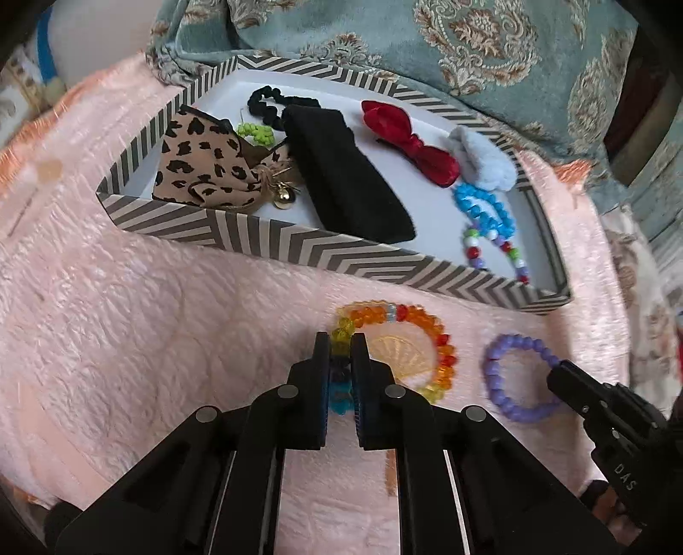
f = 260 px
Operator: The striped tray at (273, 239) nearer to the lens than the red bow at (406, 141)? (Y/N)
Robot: Y
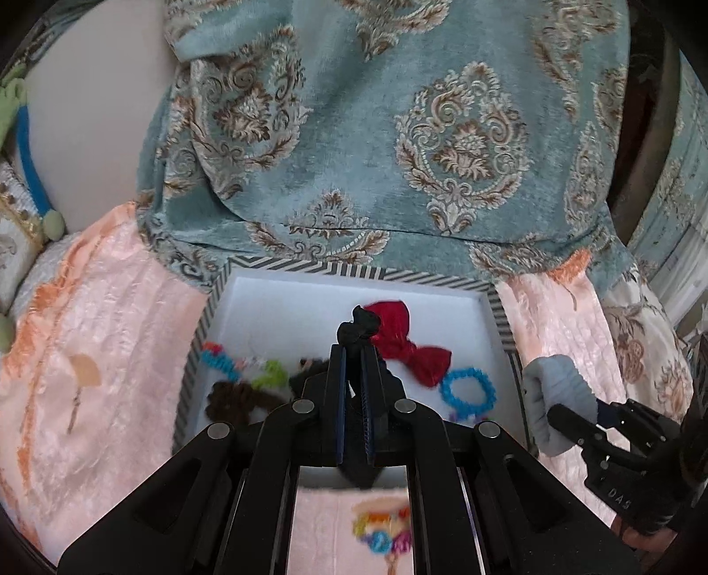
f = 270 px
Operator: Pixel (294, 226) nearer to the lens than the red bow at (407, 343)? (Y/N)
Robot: N
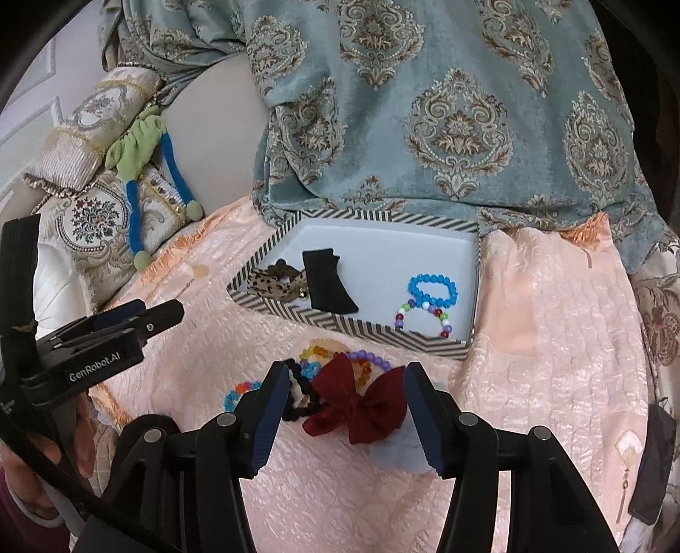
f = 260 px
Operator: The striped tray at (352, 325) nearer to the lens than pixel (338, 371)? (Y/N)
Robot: N
